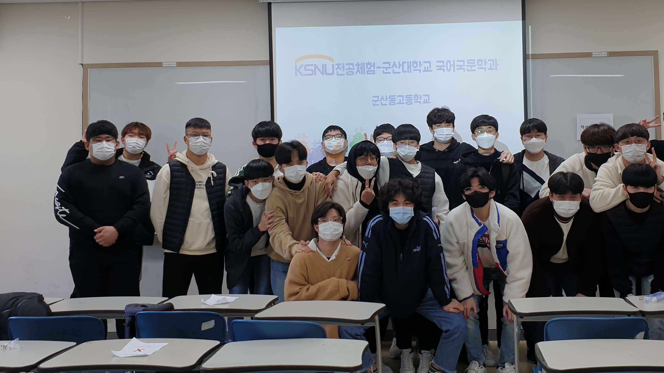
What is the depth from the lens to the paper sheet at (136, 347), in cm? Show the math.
Edges: (112, 350), (162, 347)
Actual size parallel to the image plane ≈ 20.8 cm
Apparent size = √((162 − 112)² + (350 − 347)²) = 50 px
Focal length ≈ 690 px
Distance = focal length × actual size / apparent size = 690 × 20.8 / 50 = 287.0 cm
